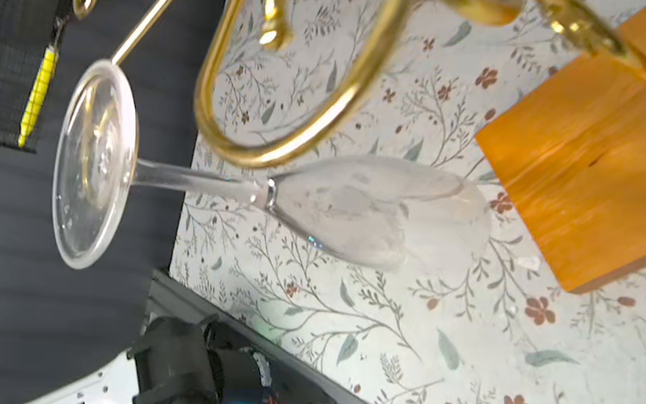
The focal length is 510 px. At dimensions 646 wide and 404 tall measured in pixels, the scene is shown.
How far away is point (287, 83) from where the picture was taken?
644mm

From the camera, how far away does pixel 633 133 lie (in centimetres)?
36.8

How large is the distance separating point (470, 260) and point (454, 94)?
131 mm

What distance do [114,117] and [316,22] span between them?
1.631ft

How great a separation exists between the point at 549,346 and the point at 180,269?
50.1cm

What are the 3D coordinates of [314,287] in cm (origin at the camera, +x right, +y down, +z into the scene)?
(-1.6, 8.2, 55.7)

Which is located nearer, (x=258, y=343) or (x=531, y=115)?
(x=531, y=115)

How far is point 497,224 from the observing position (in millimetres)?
438

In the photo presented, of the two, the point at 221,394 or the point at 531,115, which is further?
the point at 221,394

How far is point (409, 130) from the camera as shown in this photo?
505 millimetres

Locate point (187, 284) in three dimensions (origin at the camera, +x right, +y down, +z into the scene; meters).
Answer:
(-0.201, 0.115, 0.734)

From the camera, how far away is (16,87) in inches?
24.05

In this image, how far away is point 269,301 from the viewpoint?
23.74 inches

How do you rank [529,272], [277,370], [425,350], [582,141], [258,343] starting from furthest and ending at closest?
[258,343], [277,370], [425,350], [529,272], [582,141]

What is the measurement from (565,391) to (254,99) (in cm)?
44.8

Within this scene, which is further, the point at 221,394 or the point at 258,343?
the point at 258,343

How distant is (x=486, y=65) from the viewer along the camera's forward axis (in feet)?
1.518

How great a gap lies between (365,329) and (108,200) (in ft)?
1.240

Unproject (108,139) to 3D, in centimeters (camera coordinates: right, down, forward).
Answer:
(-7.4, -2.0, 16.2)

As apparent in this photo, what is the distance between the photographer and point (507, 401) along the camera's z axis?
1.361ft

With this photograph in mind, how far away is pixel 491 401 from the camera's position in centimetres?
42.1

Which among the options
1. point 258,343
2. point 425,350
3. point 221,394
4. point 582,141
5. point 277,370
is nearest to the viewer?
point 582,141

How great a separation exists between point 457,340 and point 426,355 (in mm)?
30
